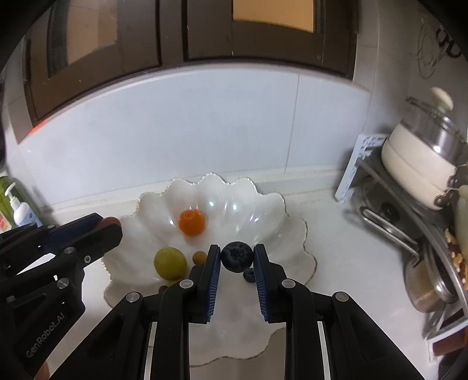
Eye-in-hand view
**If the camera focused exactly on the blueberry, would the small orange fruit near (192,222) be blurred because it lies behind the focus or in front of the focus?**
Behind the focus

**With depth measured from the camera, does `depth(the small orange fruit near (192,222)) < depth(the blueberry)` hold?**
No

